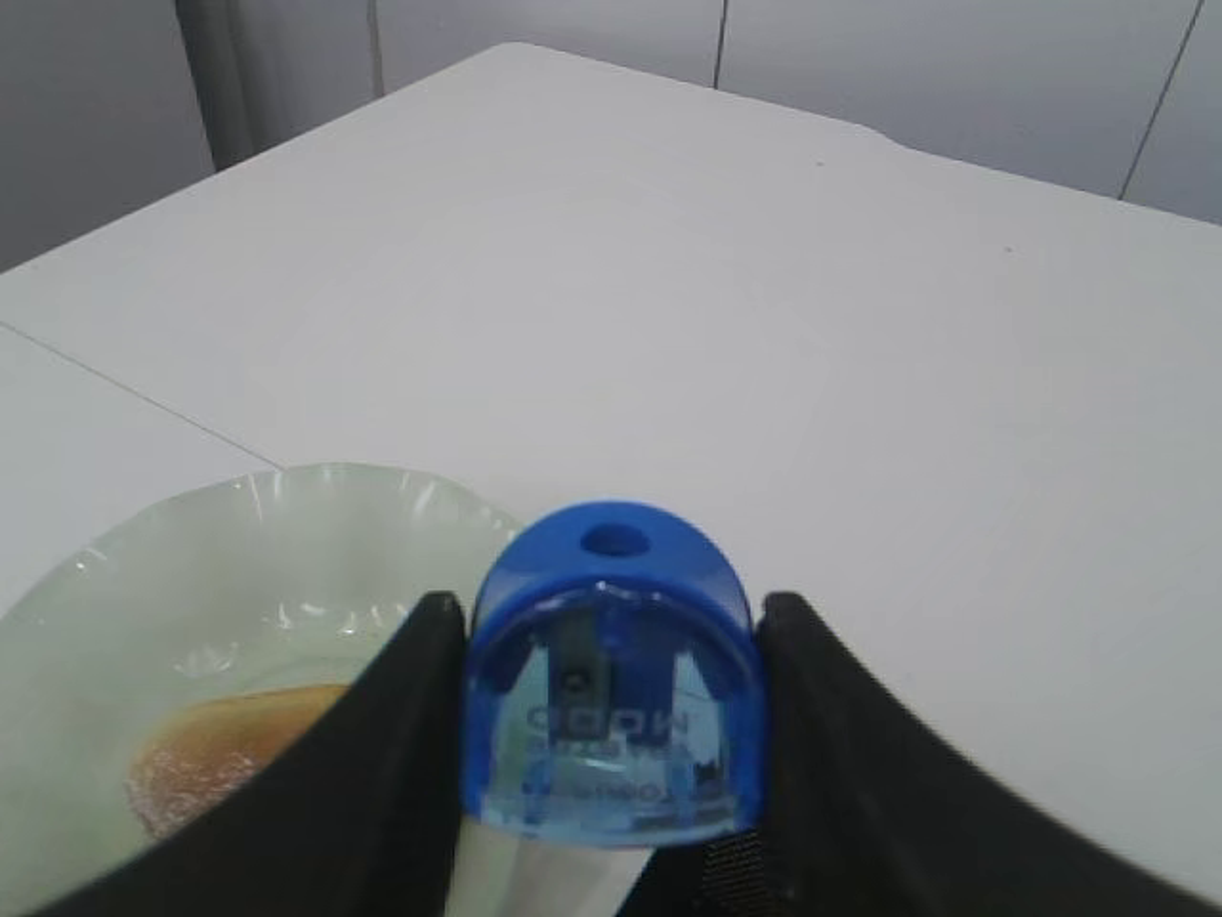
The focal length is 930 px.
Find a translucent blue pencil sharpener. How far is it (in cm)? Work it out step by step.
Pixel: (613, 730)
Edge pixels: (613, 503), (613, 845)
Apparent size = 845 - 503 = 342 px
Actual size: about 4.0 cm
Distance from the camera = focal length * actual size / apparent size = 930 * 4.0 / 342 = 10.9 cm
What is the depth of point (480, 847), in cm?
29.7
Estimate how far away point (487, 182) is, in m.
0.768
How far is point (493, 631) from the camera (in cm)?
10.3
